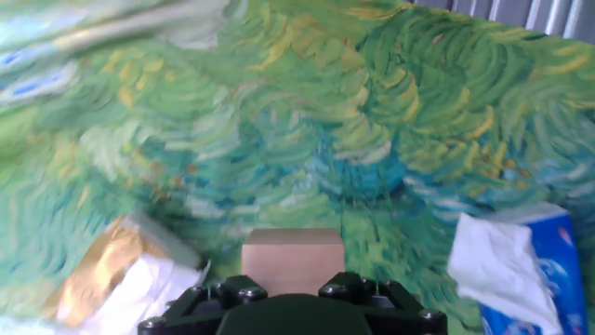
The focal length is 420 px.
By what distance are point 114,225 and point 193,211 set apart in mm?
78

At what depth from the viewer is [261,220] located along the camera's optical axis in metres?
0.452

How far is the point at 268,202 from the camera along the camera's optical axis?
1.475 feet

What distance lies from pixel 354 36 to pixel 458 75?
11.3 centimetres

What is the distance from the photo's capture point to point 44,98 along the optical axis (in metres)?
0.436

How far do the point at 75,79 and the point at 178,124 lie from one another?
0.112m

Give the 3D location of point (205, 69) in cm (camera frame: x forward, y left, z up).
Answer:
(43.0, 9.6, 9.6)

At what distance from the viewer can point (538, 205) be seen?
44.0cm

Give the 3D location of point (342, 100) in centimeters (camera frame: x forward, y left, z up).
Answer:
(43.3, -4.4, 6.6)

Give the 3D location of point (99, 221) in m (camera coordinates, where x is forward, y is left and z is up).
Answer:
(0.457, 0.218, -0.062)

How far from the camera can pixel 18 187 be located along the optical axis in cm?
45.2

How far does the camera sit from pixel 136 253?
40.5 cm

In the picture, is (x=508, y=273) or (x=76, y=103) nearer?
(x=508, y=273)

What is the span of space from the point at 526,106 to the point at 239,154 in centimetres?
29.9

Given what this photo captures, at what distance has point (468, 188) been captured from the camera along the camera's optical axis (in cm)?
44.5

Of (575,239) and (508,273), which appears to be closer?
(508,273)

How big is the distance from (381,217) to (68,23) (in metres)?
0.377

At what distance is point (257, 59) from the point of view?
1.402 ft

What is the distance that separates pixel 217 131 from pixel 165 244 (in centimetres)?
12.6

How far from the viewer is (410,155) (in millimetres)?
441

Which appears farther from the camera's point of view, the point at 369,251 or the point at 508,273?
the point at 369,251
